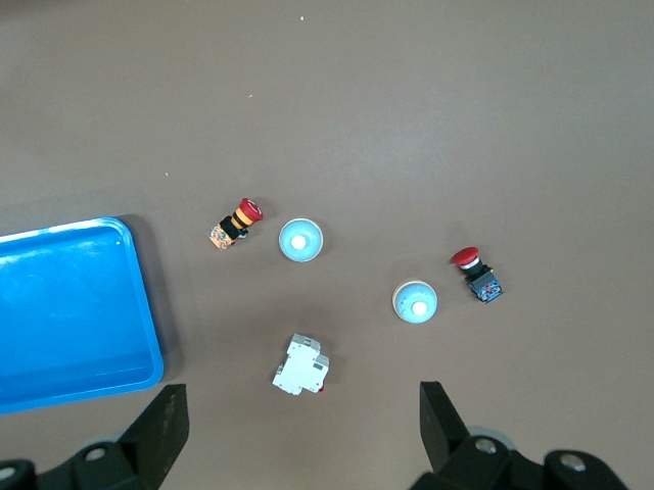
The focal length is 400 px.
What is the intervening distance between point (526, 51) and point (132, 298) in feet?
2.221

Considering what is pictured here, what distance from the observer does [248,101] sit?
0.562 meters

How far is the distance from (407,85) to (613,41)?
0.287 m

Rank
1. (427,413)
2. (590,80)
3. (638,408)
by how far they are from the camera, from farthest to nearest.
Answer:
(638,408) > (590,80) > (427,413)

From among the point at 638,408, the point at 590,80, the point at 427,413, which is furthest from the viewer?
the point at 638,408

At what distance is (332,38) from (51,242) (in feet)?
1.673

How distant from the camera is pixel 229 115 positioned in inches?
22.24

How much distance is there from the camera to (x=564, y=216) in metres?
0.573

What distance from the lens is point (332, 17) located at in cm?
54.4

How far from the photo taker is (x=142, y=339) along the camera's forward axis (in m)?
0.611

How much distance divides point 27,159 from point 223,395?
461 mm

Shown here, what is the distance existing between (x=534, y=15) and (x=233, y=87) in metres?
0.429

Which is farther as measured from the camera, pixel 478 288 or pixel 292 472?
pixel 292 472

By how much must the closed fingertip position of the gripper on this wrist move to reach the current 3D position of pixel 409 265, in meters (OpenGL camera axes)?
(0.129, 0.031, -0.425)

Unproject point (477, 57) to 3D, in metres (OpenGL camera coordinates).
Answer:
(0.207, 0.264, -0.547)

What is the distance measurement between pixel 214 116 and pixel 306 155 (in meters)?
0.143

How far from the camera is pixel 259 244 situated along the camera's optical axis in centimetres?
58.9

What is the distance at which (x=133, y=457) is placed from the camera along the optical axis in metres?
0.111

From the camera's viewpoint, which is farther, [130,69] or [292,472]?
[292,472]

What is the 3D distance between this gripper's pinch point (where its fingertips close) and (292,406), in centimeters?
50.0

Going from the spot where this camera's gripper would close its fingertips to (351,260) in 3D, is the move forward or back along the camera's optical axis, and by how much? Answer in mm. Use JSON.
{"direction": "forward", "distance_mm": 426}

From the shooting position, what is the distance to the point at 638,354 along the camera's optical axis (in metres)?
0.597

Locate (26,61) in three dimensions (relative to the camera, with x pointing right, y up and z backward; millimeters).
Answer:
(-433, 264, -560)

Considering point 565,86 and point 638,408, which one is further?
point 638,408

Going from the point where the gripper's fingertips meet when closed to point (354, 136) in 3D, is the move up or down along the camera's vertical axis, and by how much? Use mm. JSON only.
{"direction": "up", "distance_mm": 218}

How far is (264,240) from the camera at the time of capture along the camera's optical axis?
1.930 feet

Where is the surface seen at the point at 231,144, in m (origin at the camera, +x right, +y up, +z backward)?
(-0.141, 0.148, -0.570)
